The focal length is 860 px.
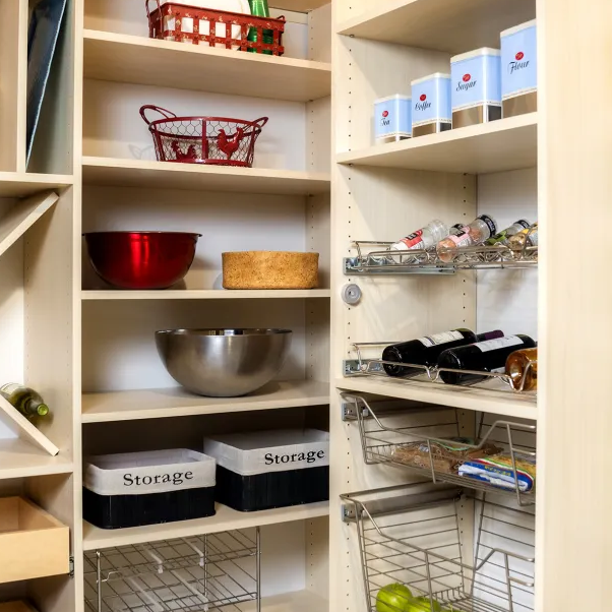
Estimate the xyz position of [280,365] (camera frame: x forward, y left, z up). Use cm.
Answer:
(206, 6, -14)

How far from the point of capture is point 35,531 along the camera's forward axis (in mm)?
1751

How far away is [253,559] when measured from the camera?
2.41 m

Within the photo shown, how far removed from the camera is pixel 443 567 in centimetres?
210

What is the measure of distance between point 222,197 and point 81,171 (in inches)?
22.3

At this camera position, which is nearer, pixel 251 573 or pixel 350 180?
pixel 350 180

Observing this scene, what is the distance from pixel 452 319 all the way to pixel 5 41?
1185 mm

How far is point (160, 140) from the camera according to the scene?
1994mm

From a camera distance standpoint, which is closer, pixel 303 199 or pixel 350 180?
pixel 350 180

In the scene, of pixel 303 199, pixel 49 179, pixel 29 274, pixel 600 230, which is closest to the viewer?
pixel 600 230

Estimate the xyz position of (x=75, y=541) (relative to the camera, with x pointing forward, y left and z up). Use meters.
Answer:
(1.79, 0.48, -0.49)

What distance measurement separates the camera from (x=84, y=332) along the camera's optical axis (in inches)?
85.8

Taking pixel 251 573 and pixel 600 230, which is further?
pixel 251 573

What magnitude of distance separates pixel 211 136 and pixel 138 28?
0.44 m

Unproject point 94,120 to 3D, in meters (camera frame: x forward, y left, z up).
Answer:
(2.18, 0.53, 0.47)

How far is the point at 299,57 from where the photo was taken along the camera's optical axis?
2.41 m

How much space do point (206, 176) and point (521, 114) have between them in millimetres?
762

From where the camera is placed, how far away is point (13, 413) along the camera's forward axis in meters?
1.81

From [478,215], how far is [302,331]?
0.63 m

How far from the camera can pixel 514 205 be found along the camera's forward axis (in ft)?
6.68

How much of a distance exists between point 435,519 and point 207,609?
67 cm

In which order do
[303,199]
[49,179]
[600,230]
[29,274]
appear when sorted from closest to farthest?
[600,230]
[49,179]
[29,274]
[303,199]

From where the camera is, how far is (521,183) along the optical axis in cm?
203
